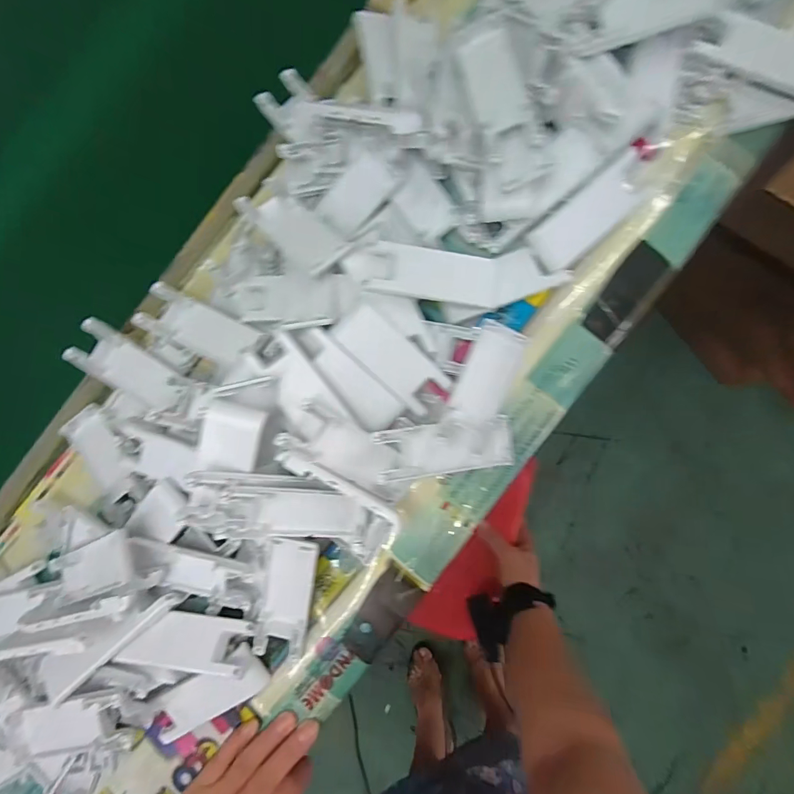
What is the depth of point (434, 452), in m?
0.322
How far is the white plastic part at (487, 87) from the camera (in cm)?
32.5
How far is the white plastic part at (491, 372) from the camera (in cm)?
33.6
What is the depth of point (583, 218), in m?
0.331
